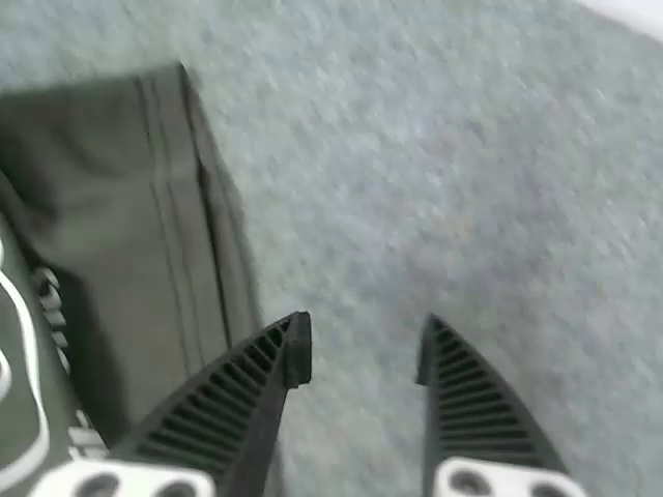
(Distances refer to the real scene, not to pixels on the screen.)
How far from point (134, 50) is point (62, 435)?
167mm

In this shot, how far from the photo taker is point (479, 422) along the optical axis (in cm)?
8.8

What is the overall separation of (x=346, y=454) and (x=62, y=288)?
13.8 cm

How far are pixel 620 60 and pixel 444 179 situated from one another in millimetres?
129

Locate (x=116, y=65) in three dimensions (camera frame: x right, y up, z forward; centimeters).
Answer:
(-10.1, 8.2, 21.0)

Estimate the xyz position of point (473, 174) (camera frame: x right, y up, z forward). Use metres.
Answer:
(0.066, 0.037, 0.233)

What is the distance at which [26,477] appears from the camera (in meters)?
0.18

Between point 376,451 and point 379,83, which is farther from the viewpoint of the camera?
point 379,83

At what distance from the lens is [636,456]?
0.22 meters

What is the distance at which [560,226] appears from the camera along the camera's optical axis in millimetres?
237

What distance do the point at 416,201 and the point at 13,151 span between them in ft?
0.58

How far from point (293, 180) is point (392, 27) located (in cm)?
9.6

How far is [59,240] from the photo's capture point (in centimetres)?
19.6

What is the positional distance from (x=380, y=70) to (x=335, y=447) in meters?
0.18

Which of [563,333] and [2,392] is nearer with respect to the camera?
[2,392]

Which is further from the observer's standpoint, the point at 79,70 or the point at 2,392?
the point at 79,70

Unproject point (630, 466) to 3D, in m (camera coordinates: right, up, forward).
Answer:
(0.138, -0.104, 0.223)

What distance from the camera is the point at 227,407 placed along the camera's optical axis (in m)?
0.09

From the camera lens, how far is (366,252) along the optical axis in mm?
218

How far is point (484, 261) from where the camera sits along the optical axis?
0.23 m

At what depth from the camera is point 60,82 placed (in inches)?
8.07
